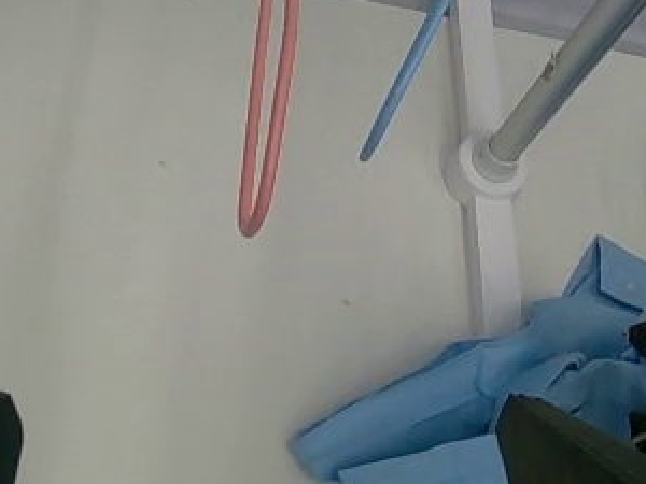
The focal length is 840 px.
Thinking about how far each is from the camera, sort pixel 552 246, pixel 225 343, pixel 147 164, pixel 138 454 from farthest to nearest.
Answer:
pixel 552 246
pixel 147 164
pixel 225 343
pixel 138 454

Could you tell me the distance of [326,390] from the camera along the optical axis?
1.810 feet

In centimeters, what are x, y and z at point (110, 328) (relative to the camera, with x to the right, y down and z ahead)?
(-13.7, 5.6, 53.2)

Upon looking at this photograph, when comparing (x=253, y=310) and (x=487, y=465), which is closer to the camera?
(x=487, y=465)

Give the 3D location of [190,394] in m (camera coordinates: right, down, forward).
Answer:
(-0.085, 0.098, 0.526)

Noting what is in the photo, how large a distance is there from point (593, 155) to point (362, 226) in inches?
8.61

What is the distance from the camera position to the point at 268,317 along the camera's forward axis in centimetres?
56.4

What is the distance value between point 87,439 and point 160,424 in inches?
1.79

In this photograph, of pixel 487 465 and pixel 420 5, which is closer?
pixel 487 465

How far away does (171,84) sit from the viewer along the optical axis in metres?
0.628

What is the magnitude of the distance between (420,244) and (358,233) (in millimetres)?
48

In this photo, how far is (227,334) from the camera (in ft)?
1.808

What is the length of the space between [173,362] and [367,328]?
0.136m

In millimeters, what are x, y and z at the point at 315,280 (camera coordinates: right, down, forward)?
(-6, 28, 586)

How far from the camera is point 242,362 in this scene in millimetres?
545

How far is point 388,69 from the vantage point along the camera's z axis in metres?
0.689

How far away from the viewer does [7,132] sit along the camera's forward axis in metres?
0.574

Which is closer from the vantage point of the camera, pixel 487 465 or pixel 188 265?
pixel 487 465

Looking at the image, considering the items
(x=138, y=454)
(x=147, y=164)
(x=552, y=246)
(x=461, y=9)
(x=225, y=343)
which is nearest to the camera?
(x=138, y=454)

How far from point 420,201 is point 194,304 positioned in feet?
0.634

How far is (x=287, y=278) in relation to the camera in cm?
58.1

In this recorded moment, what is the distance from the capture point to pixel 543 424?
0.132 meters

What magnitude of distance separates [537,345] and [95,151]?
0.327m
